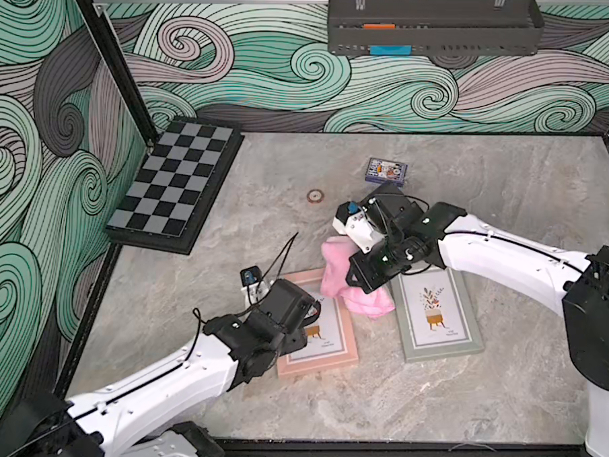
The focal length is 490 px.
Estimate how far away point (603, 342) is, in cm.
47.9
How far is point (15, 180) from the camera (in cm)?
79.4
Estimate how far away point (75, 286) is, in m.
0.959
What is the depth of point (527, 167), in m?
1.176
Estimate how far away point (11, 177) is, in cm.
78.1
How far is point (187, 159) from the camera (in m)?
1.150
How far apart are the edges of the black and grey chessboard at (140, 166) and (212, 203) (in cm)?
20.5
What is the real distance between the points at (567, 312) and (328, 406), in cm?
49.3
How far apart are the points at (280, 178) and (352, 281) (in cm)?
39.4
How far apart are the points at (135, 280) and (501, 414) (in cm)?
72.9
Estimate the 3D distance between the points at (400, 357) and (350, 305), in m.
0.135
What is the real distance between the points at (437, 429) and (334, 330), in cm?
24.1
